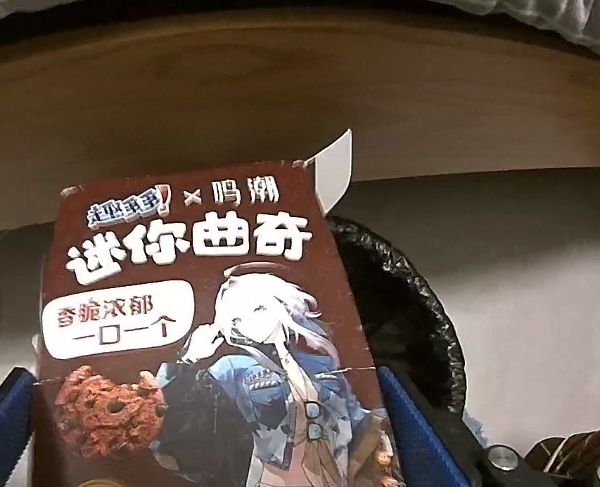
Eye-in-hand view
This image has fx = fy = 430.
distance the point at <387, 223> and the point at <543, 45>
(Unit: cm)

42.1

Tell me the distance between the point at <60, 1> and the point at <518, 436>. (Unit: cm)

74.3

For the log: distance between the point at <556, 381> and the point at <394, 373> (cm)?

69.7

